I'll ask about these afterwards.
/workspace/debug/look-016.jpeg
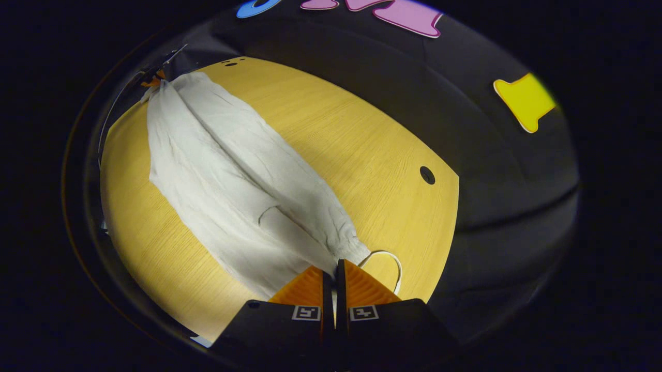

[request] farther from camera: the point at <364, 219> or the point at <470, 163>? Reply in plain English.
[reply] My answer is the point at <470, 163>.
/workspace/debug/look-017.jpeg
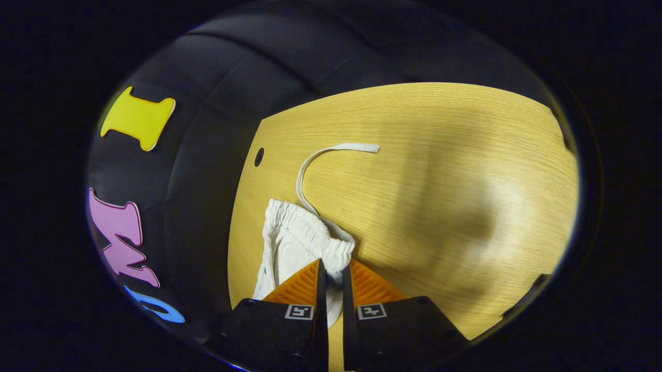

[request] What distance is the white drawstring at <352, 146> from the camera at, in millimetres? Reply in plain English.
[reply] Maybe 182 millimetres.
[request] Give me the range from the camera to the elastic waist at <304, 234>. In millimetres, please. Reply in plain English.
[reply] That's 164 millimetres.
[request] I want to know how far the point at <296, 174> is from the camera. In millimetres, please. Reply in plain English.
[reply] The depth is 249 millimetres.
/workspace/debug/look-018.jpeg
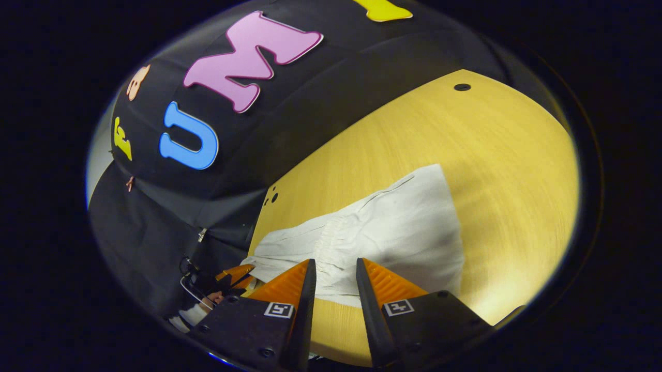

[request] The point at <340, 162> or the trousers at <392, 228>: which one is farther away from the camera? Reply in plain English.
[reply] the point at <340, 162>
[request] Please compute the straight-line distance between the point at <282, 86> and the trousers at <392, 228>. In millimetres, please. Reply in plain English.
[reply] approx 497 millimetres
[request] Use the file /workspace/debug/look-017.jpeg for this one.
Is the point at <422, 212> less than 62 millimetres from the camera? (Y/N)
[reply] N
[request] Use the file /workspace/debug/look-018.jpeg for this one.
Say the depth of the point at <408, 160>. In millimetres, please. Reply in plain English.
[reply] Approximately 297 millimetres.
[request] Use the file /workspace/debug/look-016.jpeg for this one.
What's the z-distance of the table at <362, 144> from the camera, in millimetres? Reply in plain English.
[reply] The camera is 337 millimetres from the table at <362, 144>.
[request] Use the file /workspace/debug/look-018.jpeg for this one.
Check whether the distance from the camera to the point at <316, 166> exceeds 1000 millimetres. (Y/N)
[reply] N
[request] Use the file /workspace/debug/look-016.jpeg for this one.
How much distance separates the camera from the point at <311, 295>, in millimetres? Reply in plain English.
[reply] 86 millimetres from the camera.
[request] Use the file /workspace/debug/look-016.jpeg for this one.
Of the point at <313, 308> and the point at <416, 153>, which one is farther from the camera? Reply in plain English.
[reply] The farther one is the point at <416, 153>.
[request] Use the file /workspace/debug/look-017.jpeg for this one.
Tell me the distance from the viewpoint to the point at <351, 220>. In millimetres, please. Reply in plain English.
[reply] Its depth is about 160 millimetres.
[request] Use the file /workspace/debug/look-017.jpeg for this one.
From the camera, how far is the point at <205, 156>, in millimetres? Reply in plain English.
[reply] 360 millimetres, roughly.
